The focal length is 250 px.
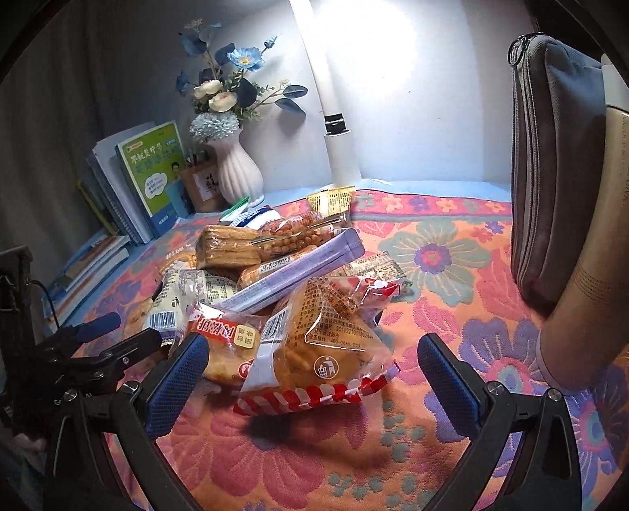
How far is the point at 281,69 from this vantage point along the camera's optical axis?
0.365m

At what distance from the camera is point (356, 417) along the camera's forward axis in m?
0.129

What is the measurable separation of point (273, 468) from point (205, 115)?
51.7cm

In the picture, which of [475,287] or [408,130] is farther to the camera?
[408,130]

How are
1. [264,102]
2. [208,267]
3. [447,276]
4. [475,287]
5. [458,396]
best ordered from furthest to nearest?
[264,102] > [208,267] > [447,276] > [475,287] > [458,396]

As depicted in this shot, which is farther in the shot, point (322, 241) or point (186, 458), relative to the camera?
point (322, 241)

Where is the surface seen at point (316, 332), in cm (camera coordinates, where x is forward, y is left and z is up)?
(12.3, -0.1, -3.9)

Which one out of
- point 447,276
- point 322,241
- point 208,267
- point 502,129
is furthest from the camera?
point 502,129

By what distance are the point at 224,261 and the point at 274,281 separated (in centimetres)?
6.0

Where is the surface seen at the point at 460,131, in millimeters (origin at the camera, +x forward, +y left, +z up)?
(343, -258, 220)

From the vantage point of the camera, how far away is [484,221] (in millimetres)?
253

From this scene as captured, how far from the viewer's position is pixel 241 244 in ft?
0.749

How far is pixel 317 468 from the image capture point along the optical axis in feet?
0.344

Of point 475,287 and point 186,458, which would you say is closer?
point 186,458

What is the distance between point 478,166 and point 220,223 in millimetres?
449

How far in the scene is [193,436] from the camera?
5.09 inches

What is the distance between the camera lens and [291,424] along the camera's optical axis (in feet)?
0.438

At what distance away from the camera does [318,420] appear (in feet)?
0.435

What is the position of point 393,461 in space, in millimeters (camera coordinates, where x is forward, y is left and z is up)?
(98, -45, -116)

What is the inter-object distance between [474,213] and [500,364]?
0.696 feet

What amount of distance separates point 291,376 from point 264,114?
19.49 inches

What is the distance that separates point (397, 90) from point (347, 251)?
34.1cm

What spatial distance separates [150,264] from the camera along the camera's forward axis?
38.0 cm
